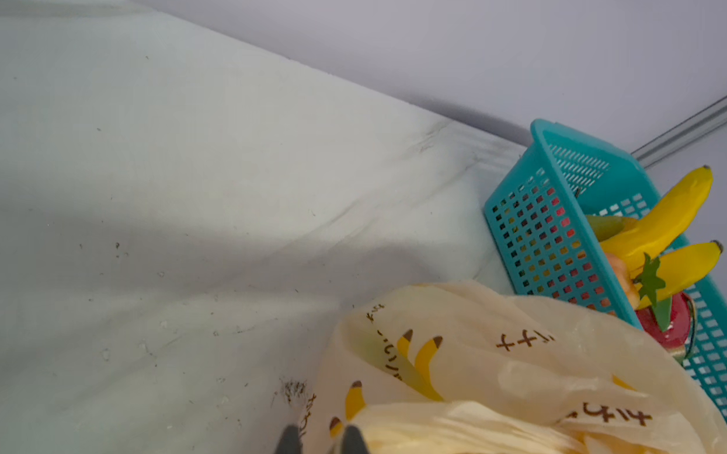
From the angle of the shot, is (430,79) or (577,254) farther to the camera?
(430,79)

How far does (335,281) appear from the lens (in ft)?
1.024

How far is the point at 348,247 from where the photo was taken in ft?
1.107

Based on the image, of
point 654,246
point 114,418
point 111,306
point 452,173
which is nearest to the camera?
point 114,418

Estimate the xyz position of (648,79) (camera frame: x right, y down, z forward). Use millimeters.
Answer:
(413, -202, 621)

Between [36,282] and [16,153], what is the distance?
79 mm

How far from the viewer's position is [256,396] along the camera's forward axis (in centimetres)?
23.9

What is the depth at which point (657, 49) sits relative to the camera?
0.570 meters

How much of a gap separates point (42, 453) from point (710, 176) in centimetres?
57.3

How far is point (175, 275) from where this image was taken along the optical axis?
241 mm

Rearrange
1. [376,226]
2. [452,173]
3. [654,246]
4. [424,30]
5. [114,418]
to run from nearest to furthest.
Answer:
[114,418]
[376,226]
[654,246]
[424,30]
[452,173]

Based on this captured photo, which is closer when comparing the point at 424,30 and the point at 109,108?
the point at 109,108

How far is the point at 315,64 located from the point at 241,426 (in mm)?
360

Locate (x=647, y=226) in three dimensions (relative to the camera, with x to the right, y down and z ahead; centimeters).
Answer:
(27.4, -0.1, 41.5)

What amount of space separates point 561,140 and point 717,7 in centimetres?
28.3

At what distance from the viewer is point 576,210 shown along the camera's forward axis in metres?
0.370

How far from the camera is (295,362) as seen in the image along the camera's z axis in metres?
0.264

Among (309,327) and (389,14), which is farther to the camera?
(389,14)

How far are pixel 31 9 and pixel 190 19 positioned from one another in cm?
13.3

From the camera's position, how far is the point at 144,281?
22.8 centimetres

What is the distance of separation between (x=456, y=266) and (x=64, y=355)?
33.1 cm

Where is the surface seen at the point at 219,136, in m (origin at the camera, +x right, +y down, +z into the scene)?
(-0.118, -0.069, 0.310)

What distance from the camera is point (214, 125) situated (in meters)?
0.311
